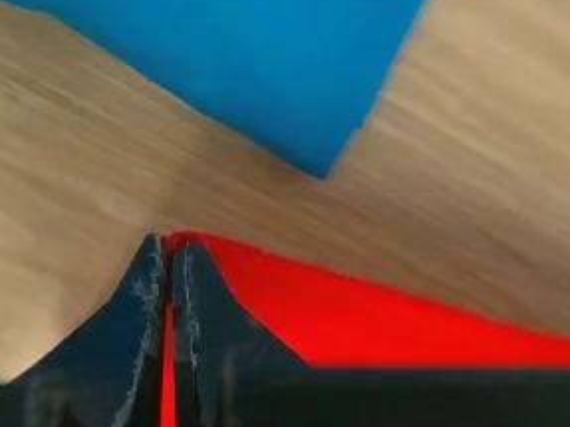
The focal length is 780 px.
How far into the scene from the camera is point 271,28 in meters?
0.23

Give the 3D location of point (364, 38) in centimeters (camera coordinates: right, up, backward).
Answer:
(2.3, 5.2, -23.5)

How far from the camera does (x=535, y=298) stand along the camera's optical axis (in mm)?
293

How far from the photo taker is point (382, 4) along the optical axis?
235 millimetres

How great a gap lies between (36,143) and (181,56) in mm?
52

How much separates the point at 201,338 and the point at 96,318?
0.02m

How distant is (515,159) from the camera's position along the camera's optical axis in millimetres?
282

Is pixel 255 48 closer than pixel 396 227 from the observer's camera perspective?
Yes

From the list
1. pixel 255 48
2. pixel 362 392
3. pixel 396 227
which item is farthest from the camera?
pixel 396 227

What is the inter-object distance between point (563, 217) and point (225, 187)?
126 mm

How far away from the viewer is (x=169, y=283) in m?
0.12

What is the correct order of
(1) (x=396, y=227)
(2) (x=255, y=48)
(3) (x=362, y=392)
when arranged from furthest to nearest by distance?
(1) (x=396, y=227), (2) (x=255, y=48), (3) (x=362, y=392)

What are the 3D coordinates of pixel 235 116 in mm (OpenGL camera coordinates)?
(-15, 29, -230)

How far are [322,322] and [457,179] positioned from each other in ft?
0.23

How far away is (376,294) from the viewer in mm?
267

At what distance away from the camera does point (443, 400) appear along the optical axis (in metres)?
0.04

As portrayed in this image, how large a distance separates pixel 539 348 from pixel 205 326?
0.21m

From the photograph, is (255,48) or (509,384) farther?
(255,48)

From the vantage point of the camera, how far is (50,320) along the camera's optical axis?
236mm

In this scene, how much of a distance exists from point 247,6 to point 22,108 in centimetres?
7.3

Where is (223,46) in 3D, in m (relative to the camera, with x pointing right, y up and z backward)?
(-0.018, 0.048, -0.221)

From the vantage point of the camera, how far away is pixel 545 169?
11.27 inches
